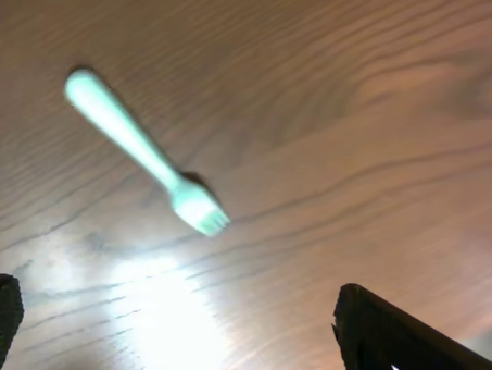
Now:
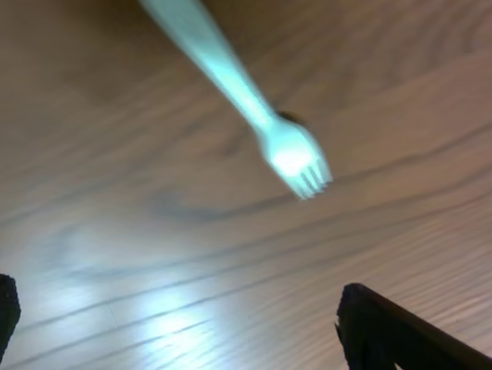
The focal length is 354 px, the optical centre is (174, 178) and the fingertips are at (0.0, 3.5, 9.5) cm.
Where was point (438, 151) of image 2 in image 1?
[318, 195]
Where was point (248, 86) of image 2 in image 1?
[156, 155]
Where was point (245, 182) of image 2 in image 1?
[162, 225]
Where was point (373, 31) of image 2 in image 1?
[261, 103]
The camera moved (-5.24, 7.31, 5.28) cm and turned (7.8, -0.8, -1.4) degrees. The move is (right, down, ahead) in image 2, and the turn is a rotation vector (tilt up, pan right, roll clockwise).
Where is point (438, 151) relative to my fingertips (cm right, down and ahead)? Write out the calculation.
Same point in image 1: (318, 195)
Lens distortion: small
With the camera's turn undone = (318, 195) rotated by (-7.8, 0.8, 1.4) degrees = (325, 248)
Parallax in x = 325 - 438 = -113 px
Pixels from centre = 325 - 174 = 151 px
Depth = (focal length · move right - pixels from centre · move ahead) / parallax = (354 · (-5.24) - 151 · 5.28) / (-113) = (-1854.96 - 797.28) / (-113) = -2652.24 / (-113) = 23.5 cm
Right of the camera ≈ 17.7 cm
Down from the camera ≈ -1.8 cm
Offset = (right, down, depth) - fingertips = (17.7, -1.8, 23.5) - (0.0, 3.5, 9.5) = (17.7, -5.3, 14.0) cm
Between the fingers? no
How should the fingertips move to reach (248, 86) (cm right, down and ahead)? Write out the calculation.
Same point in image 1: (156, 155)
Lens distortion: small
With the camera's turn undone = (156, 155) rotated by (-7.8, 0.8, 1.4) degrees = (161, 203)
Parallax in y = 203 - 86 = 117 px
Pixels from centre = 203 - 178 = 25 px
Depth = (focal length · move down - pixels from centre · move ahead) / parallax = (354 · 7.31 - 25 · 5.28) / 117 = (2587.74 - 132) / 117 = 2455.74 / 117 = 21.0 cm
Right of the camera = (x - centre x) · depth / focal length = (248 - 174) · 21.0 / 354 = 4.4 cm
Down from the camera = (y - centre y) · depth / focal length = (86 - 178) · 21.0 / 354 = -5.5 cm
Offset = (right, down, depth) - fingertips = (4.4, -5.5, 21.0) - (0.0, 3.5, 9.5) = (4.4, -9.0, 11.5) cm
Between the fingers? no
